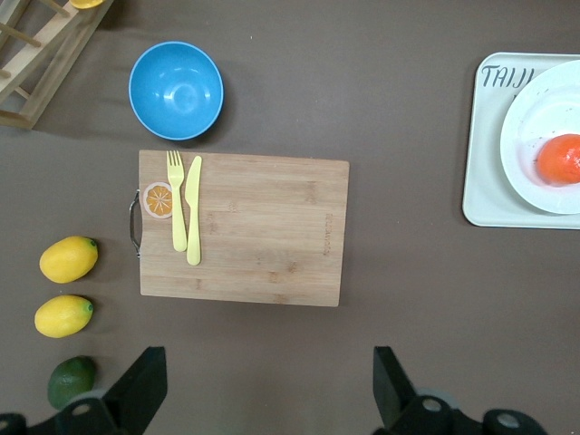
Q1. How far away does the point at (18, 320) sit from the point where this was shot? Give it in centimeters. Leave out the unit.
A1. 59.7

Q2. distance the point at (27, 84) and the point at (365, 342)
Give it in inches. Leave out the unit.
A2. 26.7

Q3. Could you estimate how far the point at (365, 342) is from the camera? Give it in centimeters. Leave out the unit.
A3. 59.7

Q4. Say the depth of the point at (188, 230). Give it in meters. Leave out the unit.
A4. 0.556

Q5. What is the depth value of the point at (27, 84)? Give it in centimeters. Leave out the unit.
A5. 53.5

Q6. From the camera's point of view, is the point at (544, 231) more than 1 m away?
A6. No

